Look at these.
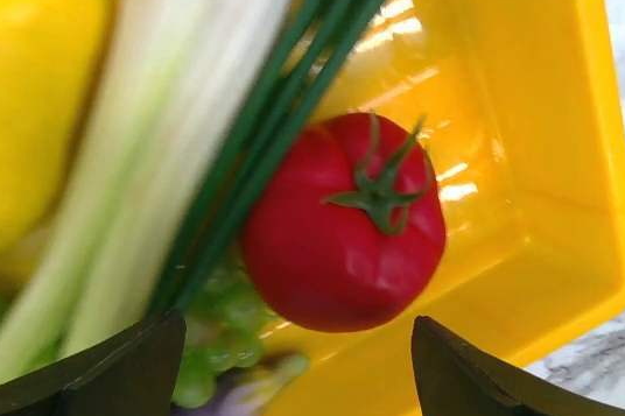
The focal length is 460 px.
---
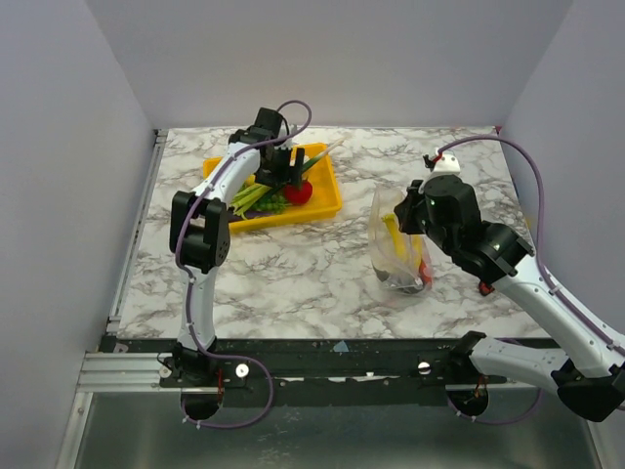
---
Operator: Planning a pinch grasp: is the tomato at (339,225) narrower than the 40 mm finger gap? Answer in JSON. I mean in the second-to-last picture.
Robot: {"value": false}
